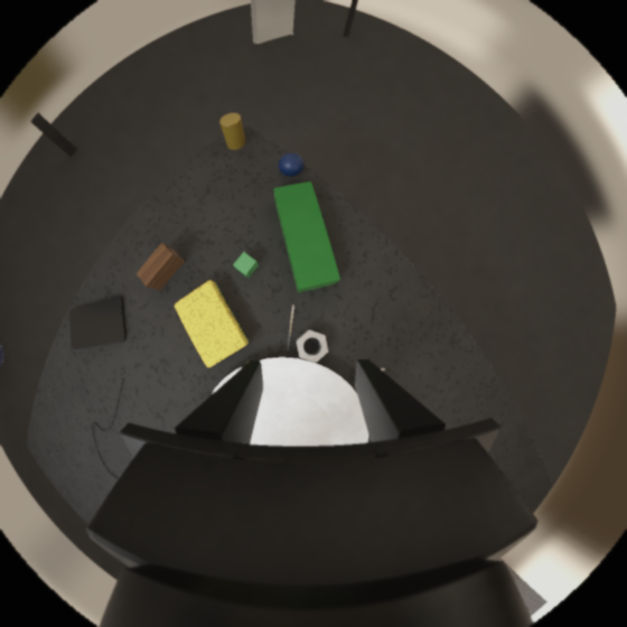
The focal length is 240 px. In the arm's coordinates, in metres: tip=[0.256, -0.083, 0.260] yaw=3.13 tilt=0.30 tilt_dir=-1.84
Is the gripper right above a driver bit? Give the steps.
Driver bit: pixel (290, 327)
Where the gripper would land: (297, 342)
Gap right in the picture: about -0.008 m
Gap up in the picture: about 0.019 m
Picture right, in the arm's axes = (cos(yaw), sin(yaw)) = (cos(3.13), sin(3.13)) = (-1.000, 0.012)
Picture up, in the arm's axes = (-sin(yaw), cos(yaw)) = (-0.012, -1.000)
Move = gap right * picture right + gap up * picture up = -0.008 * (-1.000, 0.012) + 0.019 * (-0.012, -1.000) = (0.008, -0.019) m
Goal = tip + move = (0.256, -0.083) + (0.008, -0.019) = (0.264, -0.102) m
Length of the move = sqrt(0.008^2 + (-0.019)^2) = 0.021 m
Lined up (within 0.02 m)? 0.021 >= 0.02, so no
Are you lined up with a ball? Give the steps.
Ball: pixel (291, 165)
Where the gripper would land: (297, 342)
Gap right in the picture: about -0.011 m
Gap up in the picture: about 0.259 m
Picture right, in the arm's axes = (cos(yaw), sin(yaw)) = (cos(3.13), sin(3.13)) = (-1.000, 0.012)
Picture up, in the arm's axes = (-sin(yaw), cos(yaw)) = (-0.012, -1.000)
Move = gap right * picture right + gap up * picture up = -0.011 * (-1.000, 0.012) + 0.259 * (-0.012, -1.000) = (0.008, -0.259) m
Goal = tip + move = (0.256, -0.083) + (0.008, -0.259) = (0.264, -0.342) m
Length of the move = sqrt(0.008^2 + (-0.259)^2) = 0.259 m
Lined up (within 0.02 m)? 0.259 >= 0.02, so no
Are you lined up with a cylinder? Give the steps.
Cylinder: pixel (233, 131)
Where the gripper would land: (297, 342)
Gap right in the picture: about -0.108 m
Gap up in the picture: about 0.328 m
Picture right, in the arm's axes = (cos(yaw), sin(yaw)) = (cos(3.13), sin(3.13)) = (-1.000, 0.012)
Picture up, in the arm's axes = (-sin(yaw), cos(yaw)) = (-0.012, -1.000)
Move = gap right * picture right + gap up * picture up = -0.108 * (-1.000, 0.012) + 0.328 * (-0.012, -1.000) = (0.104, -0.329) m
Goal = tip + move = (0.256, -0.083) + (0.104, -0.329) = (0.360, -0.412) m
Length of the move = sqrt(0.104^2 + (-0.329)^2) = 0.345 m
Lined up (within 0.02 m)? 0.345 >= 0.02, so no
